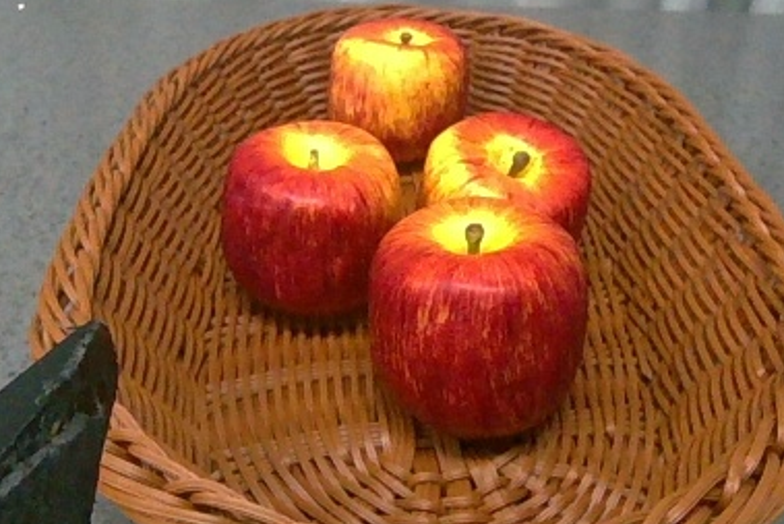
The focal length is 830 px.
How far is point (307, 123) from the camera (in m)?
0.32
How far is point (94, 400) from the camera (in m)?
0.09
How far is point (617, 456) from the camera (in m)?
0.26
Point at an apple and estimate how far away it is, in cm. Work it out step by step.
Location: (474, 313)
Edge pixels: (478, 197), (478, 440)
Size in the image = 440 - 197 = 243 px
Real size ≈ 7.3 cm
Distance from the camera = focal length * real size / size in the image = 830 * 7.3 / 243 = 24.9 cm
